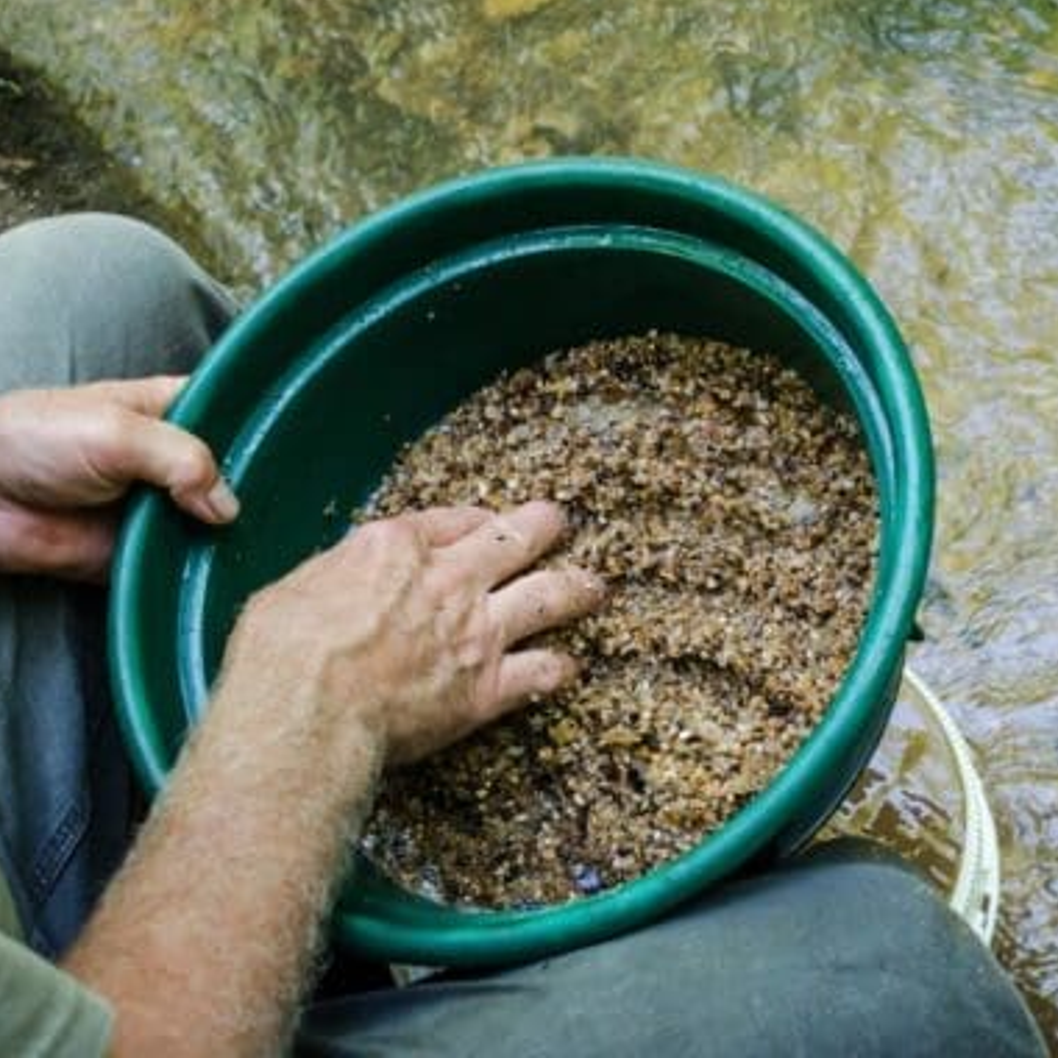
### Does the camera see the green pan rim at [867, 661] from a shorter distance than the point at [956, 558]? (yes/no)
yes

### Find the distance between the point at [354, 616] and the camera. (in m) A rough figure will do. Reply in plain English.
In camera coordinates, the point at [354, 616] has a depth of 1.3 m.

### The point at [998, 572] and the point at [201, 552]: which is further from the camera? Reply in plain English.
From the camera's viewpoint, the farther of the point at [998, 572] and the point at [201, 552] is the point at [998, 572].

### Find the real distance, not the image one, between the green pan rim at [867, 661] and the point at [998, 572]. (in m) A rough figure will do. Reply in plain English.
Going straight from the green pan rim at [867, 661] to the point at [998, 572] covers 0.5 m.

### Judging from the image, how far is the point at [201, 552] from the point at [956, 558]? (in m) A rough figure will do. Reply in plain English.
The point at [956, 558] lies at a distance from the point at [201, 552] of about 0.5 m.

